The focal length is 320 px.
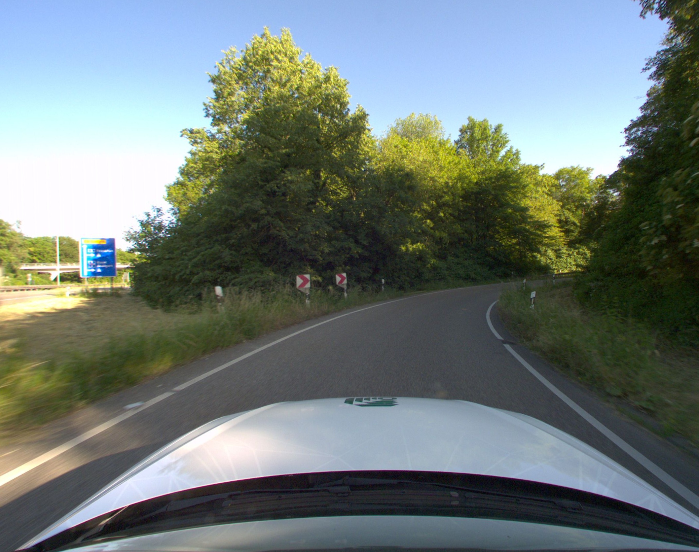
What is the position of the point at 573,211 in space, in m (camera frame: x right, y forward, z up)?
(44.33, 60.93, 12.51)

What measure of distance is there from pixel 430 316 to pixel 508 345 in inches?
176

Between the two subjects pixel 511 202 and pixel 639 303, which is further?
pixel 511 202

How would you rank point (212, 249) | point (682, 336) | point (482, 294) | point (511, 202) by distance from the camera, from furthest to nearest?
1. point (511, 202)
2. point (482, 294)
3. point (212, 249)
4. point (682, 336)

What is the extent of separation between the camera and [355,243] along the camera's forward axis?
1953cm

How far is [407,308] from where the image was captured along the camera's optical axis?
1390 cm

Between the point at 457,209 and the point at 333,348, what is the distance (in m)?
35.9

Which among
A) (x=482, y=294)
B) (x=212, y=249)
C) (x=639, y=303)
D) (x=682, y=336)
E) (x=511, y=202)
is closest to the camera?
(x=682, y=336)

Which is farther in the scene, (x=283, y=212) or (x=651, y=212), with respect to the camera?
(x=283, y=212)

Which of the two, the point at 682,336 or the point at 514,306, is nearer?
the point at 682,336

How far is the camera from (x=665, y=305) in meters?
8.36

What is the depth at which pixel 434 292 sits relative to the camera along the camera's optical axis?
23337 millimetres

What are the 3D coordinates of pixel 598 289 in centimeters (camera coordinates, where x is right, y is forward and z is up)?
(1037, 1281, -55)

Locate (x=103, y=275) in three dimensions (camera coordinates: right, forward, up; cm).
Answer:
(-2390, 3260, 9)

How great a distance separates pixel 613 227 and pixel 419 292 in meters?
12.8

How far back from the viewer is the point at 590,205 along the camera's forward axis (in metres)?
68.2

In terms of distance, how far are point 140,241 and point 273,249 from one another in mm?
9868

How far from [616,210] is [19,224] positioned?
115717 millimetres

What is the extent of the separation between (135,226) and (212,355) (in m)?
27.4

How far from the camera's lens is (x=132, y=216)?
27.4 meters

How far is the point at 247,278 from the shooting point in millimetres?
17030

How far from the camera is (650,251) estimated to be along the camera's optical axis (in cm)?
746

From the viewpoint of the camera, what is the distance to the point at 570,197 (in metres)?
63.0
